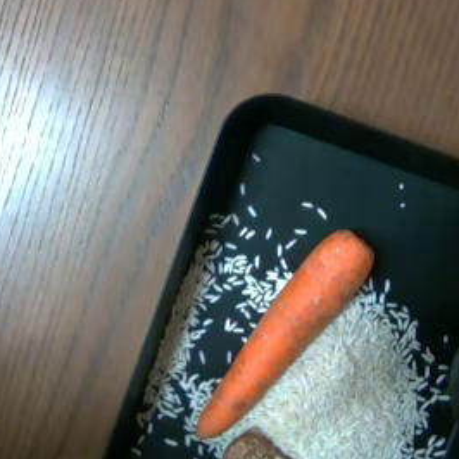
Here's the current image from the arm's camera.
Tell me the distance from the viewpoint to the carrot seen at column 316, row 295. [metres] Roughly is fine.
About 0.28 m from the camera.

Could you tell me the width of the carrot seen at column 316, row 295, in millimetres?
Looks like 25 mm.

